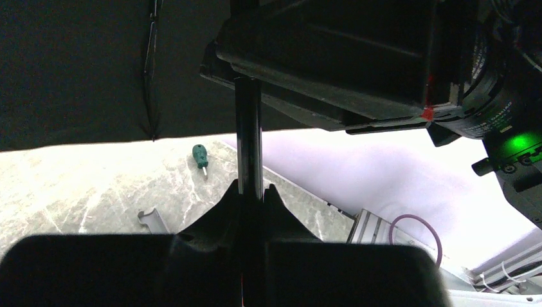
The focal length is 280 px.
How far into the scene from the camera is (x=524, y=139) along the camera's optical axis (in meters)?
0.173

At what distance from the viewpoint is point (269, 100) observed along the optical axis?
133 millimetres

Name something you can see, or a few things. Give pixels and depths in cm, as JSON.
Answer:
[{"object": "small green screwdriver", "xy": [200, 156], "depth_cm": 66.1}]

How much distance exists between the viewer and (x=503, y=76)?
0.513ft

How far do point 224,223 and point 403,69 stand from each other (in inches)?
3.38

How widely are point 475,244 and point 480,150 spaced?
9.48 inches

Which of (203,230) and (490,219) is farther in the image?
(490,219)

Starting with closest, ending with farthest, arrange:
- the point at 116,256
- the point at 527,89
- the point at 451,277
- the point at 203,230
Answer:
the point at 116,256
the point at 203,230
the point at 527,89
the point at 451,277

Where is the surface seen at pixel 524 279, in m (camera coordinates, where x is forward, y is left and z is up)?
(0.540, -0.497, -0.246)

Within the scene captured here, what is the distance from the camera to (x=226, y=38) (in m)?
0.093

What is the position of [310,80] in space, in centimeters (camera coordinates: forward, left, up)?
(9.9, -1.4, 2.6)

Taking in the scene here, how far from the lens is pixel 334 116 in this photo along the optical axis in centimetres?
14.2

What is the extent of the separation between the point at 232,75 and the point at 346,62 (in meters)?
0.045

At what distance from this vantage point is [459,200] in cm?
56.7

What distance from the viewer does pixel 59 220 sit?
49.8 centimetres

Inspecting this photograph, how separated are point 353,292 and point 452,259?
0.783 meters

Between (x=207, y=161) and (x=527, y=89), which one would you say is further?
(x=207, y=161)

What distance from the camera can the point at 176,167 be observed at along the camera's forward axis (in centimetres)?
65.0
